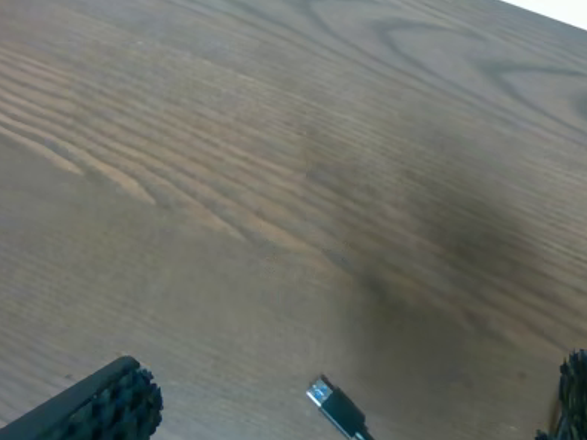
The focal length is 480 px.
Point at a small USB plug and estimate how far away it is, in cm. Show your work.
Position in the image: (326, 394)
Endpoints: (314, 382), (361, 432)
Apparent span = √((361 - 314)² + (432 - 382)²) = 69 px
True span ≈ 4.2 cm
Depth = focal length · true span / apparent span = 480 · 4.2 / 69 = 29.2 cm
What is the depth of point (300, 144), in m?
0.39
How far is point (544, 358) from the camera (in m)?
0.34
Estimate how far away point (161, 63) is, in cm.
41.4
